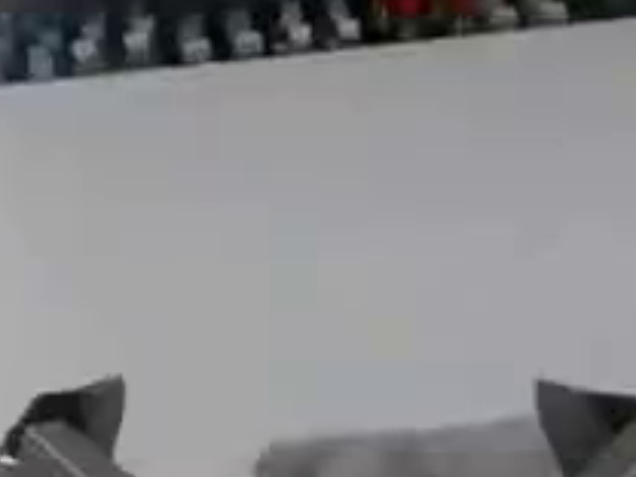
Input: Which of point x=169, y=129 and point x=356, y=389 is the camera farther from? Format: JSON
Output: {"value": "point x=169, y=129"}
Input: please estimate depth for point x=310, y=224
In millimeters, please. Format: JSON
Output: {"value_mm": 425}
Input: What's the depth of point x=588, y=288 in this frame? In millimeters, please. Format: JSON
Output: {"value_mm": 370}
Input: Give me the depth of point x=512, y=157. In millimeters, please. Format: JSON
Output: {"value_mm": 472}
